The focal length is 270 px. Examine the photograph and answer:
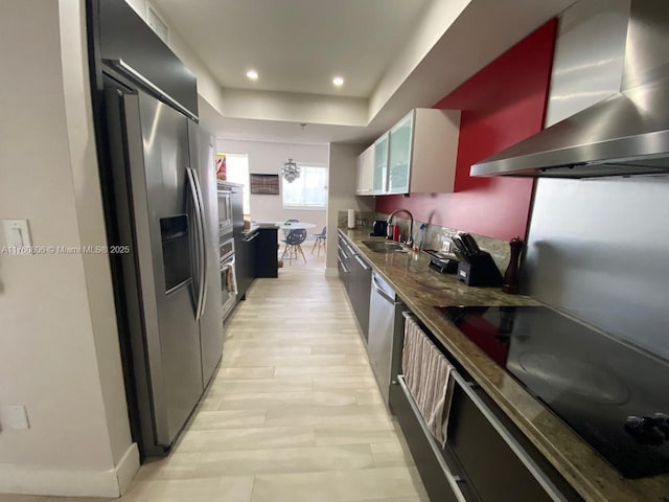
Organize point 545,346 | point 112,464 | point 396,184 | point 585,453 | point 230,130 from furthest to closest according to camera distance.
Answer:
point 230,130 > point 396,184 > point 112,464 > point 545,346 > point 585,453

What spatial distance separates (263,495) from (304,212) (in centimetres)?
706

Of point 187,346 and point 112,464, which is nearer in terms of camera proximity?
point 112,464

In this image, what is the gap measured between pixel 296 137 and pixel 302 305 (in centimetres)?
266

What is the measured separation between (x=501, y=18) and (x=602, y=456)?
6.03 ft

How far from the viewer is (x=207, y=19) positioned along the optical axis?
204 centimetres

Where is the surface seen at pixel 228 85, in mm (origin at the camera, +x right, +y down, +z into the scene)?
(-1249, -1950, 3193)

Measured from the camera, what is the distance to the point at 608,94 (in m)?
1.15

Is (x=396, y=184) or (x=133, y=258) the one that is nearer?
(x=133, y=258)

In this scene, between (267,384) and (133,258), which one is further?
(267,384)

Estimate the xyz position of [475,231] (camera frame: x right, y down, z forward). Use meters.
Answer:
(1.05, -0.14, 2.02)

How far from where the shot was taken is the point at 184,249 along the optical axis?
1.61 metres

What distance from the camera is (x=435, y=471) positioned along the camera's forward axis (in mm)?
1152

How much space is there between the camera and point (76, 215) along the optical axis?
3.53 feet

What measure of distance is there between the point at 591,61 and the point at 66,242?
7.77 feet

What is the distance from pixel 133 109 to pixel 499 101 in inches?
82.0

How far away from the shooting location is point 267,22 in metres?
2.07

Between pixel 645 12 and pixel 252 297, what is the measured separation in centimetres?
399

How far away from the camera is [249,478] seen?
1.40 m

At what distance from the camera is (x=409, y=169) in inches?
91.8

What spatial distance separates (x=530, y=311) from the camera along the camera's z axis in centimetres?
133

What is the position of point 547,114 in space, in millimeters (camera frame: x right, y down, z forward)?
(1129, -724, 1440)

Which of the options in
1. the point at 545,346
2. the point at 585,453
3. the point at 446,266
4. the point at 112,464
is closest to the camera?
the point at 585,453
